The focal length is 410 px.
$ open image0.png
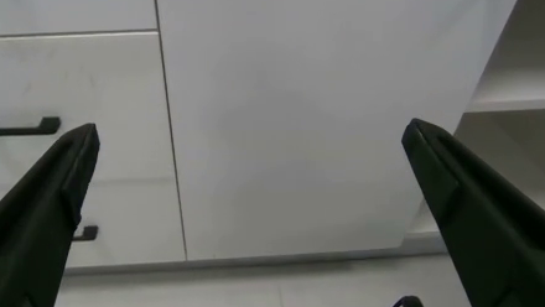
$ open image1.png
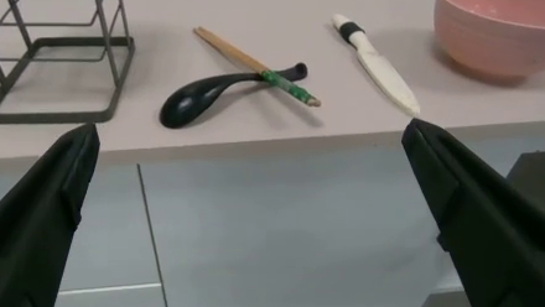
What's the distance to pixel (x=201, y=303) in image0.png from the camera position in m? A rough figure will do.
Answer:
0.75
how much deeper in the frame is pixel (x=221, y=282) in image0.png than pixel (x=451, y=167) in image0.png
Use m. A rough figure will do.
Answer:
0.68
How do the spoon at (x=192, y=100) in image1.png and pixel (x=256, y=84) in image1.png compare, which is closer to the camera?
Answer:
spoon at (x=192, y=100) in image1.png
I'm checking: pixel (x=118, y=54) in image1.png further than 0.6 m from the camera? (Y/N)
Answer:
N
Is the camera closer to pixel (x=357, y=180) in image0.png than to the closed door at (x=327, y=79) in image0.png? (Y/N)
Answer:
N
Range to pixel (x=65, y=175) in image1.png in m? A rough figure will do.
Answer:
0.10
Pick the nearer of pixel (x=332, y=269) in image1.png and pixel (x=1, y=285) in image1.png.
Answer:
pixel (x=1, y=285) in image1.png
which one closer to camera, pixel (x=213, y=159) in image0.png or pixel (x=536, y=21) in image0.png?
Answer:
pixel (x=213, y=159) in image0.png
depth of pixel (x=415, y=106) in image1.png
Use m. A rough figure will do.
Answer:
0.39
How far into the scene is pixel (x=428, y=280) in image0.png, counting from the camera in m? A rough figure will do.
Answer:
0.84
